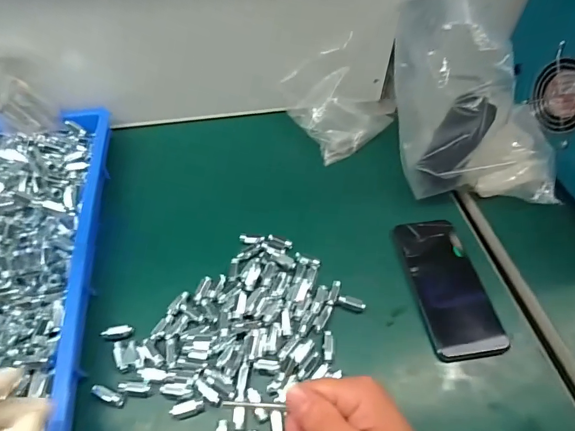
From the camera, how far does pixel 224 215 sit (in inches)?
21.25

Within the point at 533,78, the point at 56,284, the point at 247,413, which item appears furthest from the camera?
the point at 533,78

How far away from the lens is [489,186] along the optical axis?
481 mm

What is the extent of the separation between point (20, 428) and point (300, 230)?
1.230ft

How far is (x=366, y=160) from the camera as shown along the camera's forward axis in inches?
21.34

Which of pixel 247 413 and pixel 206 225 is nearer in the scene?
pixel 247 413

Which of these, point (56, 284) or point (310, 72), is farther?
point (310, 72)

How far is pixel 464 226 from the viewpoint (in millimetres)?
463

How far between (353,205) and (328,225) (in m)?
0.044

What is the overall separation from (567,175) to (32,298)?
23.43 inches

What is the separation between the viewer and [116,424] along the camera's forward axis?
0.330m

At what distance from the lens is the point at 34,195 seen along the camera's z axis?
0.418 meters

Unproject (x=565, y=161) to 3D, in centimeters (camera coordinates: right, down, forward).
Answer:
(33.7, -6.5, 47.4)

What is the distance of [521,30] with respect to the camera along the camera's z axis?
0.512 meters

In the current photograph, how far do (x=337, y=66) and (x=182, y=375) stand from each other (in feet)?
1.401

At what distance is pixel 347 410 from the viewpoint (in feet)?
0.881

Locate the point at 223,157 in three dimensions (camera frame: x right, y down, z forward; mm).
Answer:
(-89, -81, 547)

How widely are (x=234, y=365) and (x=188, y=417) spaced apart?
0.055 meters

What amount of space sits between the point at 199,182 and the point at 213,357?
0.832 feet

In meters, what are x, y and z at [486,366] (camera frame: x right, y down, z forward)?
(0.186, 0.142, 0.367)

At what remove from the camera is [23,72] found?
1.553 feet

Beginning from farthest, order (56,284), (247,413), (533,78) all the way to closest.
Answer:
(533,78), (56,284), (247,413)
